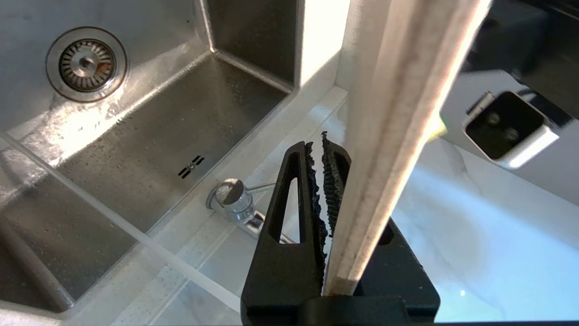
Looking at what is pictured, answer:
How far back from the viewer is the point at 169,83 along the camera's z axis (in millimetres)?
587

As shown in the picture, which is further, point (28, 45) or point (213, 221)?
point (213, 221)

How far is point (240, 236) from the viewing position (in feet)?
1.78

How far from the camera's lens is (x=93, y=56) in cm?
45.6

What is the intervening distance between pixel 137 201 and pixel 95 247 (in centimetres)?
8.3

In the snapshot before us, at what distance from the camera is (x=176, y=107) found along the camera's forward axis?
0.56 m

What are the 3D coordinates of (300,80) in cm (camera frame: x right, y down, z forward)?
(2.1, -16.3, 59.2)

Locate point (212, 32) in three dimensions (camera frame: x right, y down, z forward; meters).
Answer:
(-0.159, -0.268, 0.615)

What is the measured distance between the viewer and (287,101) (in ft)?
1.96

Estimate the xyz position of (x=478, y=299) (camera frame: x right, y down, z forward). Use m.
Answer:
(0.318, 0.229, 0.503)

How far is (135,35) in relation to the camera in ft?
1.61

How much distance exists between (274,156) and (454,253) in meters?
0.39

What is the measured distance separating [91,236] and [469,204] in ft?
2.21

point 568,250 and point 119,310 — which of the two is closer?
point 119,310

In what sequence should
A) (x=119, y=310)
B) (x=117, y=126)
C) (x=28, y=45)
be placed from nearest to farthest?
(x=28, y=45) → (x=119, y=310) → (x=117, y=126)

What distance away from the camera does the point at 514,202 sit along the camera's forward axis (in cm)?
61.4

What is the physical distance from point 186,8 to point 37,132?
1.039 feet

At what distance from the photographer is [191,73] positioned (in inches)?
24.09

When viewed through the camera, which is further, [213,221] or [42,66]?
[213,221]

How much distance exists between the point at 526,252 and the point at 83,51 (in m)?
0.82

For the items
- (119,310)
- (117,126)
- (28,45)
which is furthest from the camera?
(117,126)

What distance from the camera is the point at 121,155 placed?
0.51 metres

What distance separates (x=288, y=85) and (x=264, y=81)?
50 millimetres
